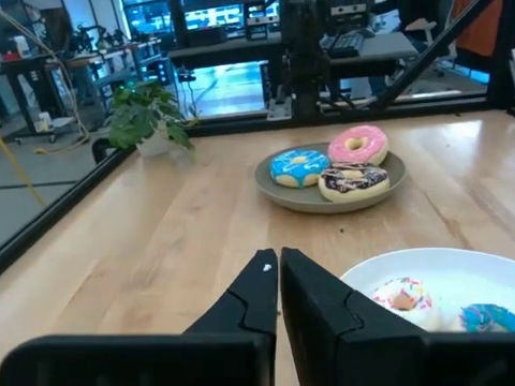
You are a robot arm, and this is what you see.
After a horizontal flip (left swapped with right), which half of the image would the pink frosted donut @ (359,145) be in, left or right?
left
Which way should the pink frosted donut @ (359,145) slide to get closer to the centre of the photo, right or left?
left
